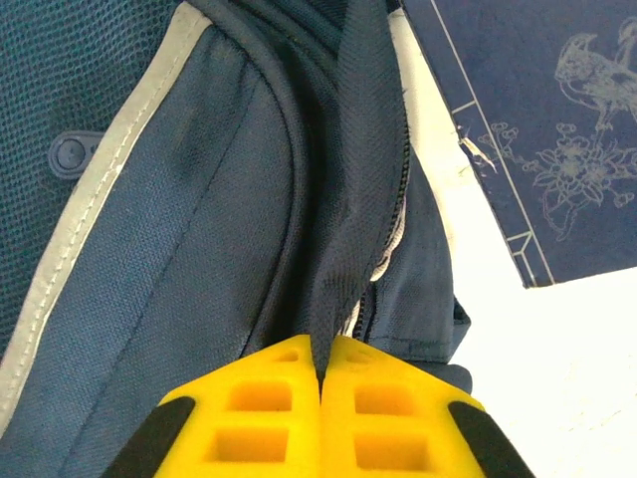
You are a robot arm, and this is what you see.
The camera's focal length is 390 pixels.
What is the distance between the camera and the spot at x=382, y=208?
Approx. 9.3 centimeters.
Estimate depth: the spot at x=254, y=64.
Approx. 13.9 centimeters.
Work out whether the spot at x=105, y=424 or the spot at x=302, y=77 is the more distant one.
The spot at x=302, y=77.
